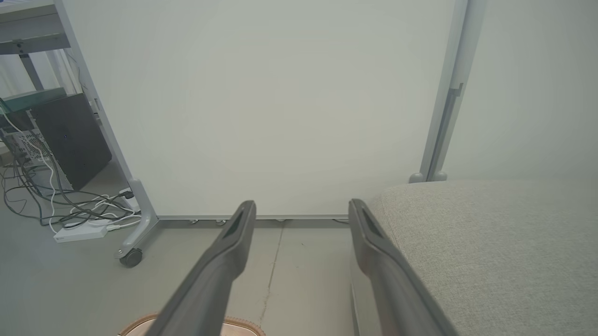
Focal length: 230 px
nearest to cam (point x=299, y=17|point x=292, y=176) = point x=299, y=17
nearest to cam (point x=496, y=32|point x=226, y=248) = point x=226, y=248
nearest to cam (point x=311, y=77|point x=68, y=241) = point x=311, y=77
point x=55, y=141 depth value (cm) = 113
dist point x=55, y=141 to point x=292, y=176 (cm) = 131
